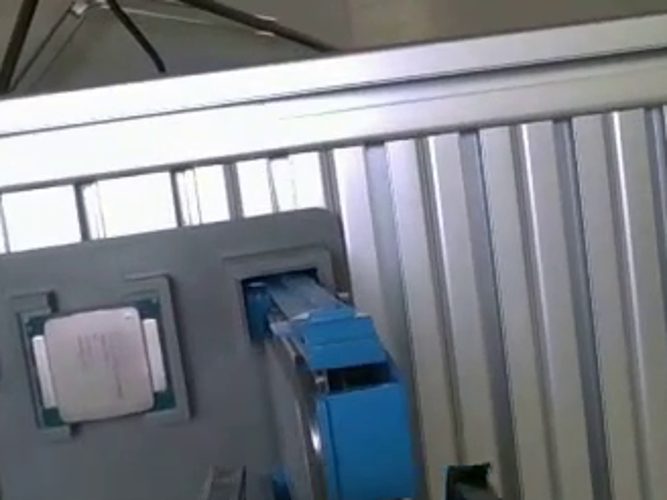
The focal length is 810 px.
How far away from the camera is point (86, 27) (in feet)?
3.60

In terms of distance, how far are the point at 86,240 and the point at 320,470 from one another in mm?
184

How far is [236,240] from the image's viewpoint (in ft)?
1.09

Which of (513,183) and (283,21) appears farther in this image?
(283,21)

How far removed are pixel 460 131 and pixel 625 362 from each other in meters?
0.12

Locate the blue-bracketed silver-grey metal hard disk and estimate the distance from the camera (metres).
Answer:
(354, 397), 0.177 metres

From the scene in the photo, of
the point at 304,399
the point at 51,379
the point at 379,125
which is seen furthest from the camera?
the point at 379,125

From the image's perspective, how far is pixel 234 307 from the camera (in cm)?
33.2

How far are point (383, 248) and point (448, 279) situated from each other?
31 mm

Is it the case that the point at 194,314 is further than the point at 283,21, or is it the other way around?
the point at 283,21

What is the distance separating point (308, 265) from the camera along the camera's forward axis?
331mm

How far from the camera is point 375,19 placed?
47.10 inches

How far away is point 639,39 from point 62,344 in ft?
0.91

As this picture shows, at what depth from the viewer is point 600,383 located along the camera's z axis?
1.179 ft

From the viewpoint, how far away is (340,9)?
3.911 ft

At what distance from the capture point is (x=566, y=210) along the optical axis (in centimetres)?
35.9

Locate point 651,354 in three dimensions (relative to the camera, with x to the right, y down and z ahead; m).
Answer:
(0.139, 0.046, 0.362)

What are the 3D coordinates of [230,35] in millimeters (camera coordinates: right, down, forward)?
(-149, -309, 1153)
